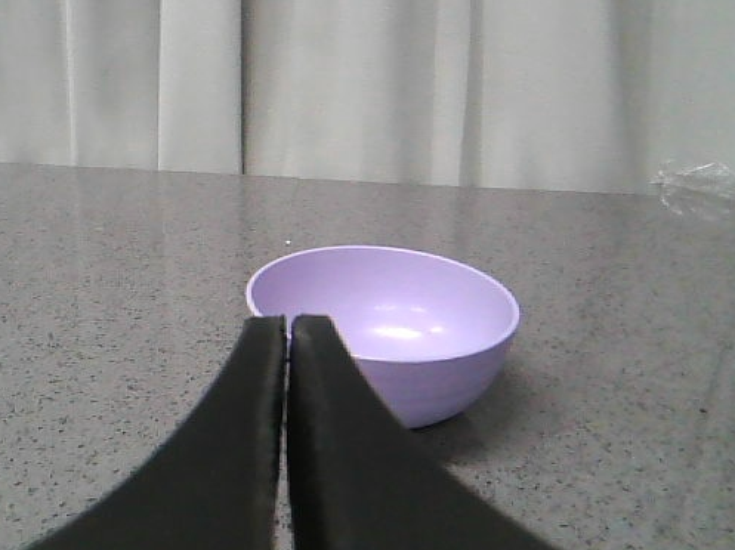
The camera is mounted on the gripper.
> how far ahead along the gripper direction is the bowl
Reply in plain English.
Counting only the direction the gripper points, the bowl is ahead of the jaw tips by 0.25 m.
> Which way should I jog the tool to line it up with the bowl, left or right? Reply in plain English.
From the hand's current position, the bowl is to the right.
